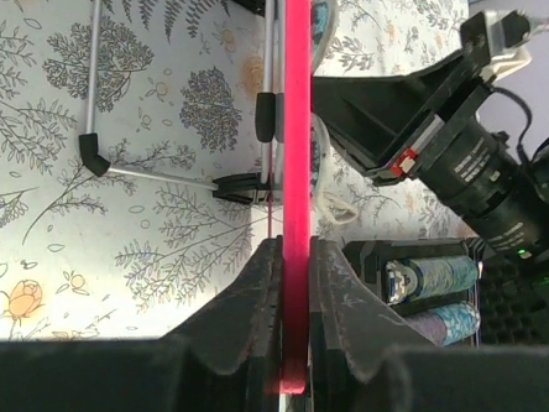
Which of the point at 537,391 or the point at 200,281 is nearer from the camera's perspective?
the point at 537,391

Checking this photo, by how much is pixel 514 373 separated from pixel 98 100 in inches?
12.67

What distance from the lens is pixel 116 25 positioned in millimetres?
333

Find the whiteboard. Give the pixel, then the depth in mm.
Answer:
(297, 68), 117 mm

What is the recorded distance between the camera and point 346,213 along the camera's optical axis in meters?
0.52

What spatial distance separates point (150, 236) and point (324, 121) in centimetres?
13.5

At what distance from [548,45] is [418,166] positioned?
61.4cm

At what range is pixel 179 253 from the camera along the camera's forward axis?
36.3cm

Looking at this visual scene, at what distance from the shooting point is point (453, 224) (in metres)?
0.71

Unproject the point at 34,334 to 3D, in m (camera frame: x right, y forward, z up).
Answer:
(-0.126, 0.289, -0.067)

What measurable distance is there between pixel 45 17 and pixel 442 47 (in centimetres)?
56.1

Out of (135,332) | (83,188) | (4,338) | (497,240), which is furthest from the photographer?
(497,240)

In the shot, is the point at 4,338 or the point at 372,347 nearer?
the point at 372,347

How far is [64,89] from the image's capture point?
0.31 m

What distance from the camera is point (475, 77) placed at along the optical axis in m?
0.34

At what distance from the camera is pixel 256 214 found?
1.377 ft

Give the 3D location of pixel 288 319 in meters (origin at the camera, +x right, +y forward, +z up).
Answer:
(0.003, 0.115, -0.024)

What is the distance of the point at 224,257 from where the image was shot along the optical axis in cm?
39.2
